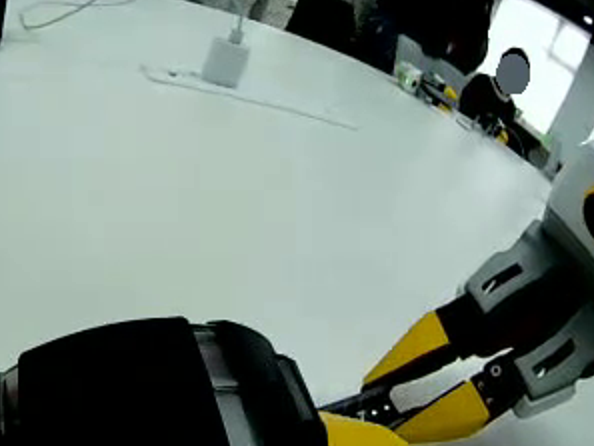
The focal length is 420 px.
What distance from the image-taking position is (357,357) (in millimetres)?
232

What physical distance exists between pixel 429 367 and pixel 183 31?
64.4 centimetres

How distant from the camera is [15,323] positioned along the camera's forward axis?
0.141m

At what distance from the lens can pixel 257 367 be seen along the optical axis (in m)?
0.090

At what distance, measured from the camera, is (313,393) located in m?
0.195

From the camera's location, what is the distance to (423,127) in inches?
33.91

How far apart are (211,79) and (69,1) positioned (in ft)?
1.162

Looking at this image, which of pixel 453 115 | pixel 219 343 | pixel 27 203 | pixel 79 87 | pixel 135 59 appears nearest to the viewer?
pixel 219 343

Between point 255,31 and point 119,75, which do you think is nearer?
point 119,75

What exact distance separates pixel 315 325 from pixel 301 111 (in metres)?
0.358

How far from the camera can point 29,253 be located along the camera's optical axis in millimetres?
171

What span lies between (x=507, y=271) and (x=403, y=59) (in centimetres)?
128.1

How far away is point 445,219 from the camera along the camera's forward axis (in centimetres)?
47.8

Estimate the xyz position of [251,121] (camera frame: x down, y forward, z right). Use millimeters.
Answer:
(-105, 426, -44)

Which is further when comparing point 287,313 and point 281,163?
point 281,163

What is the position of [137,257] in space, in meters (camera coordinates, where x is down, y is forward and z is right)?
(0.018, 0.206, -0.082)

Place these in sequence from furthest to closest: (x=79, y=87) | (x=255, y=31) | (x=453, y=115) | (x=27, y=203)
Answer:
1. (x=453, y=115)
2. (x=255, y=31)
3. (x=79, y=87)
4. (x=27, y=203)

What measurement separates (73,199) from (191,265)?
0.257 feet

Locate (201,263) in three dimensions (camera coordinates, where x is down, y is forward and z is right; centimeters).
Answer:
(2.2, 22.8, -5.3)

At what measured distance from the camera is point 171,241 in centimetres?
22.9

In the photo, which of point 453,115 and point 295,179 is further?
point 453,115

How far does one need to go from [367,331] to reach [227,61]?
1.127 feet

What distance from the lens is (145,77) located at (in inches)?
15.94
